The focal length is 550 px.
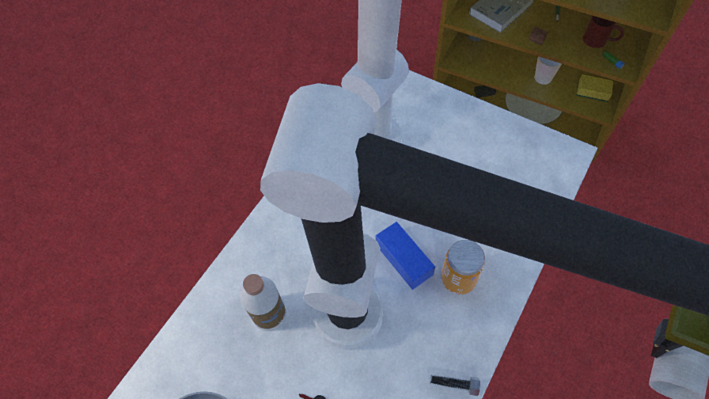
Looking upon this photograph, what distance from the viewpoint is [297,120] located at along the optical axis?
0.499 metres

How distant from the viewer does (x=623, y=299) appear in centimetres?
179.6

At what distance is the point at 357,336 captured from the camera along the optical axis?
899 millimetres

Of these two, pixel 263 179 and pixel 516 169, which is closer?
pixel 263 179

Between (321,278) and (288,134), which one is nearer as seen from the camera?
(288,134)

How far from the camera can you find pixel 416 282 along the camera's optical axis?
0.949 meters

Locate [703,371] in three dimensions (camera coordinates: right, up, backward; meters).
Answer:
(0.490, -0.242, -0.773)

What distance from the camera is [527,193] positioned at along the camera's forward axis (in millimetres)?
520

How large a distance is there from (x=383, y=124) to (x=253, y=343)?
0.457 metres

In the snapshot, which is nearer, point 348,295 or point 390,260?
point 348,295

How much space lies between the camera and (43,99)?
2307 mm

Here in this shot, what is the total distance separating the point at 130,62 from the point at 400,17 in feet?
3.950

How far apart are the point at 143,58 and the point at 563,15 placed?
5.629ft

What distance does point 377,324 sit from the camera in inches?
35.78

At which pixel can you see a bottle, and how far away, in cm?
(263,302), 84.6 cm

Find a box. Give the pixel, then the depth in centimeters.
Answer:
(405, 255), 96.2 centimeters

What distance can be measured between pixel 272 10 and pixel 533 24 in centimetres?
122.8

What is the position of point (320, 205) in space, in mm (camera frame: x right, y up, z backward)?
(-31, -6, -511)

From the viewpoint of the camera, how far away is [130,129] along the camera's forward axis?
2212 mm

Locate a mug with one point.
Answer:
(680, 373)

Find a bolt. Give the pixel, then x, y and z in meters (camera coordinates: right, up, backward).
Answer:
(458,383), at (0.165, -0.291, -0.872)
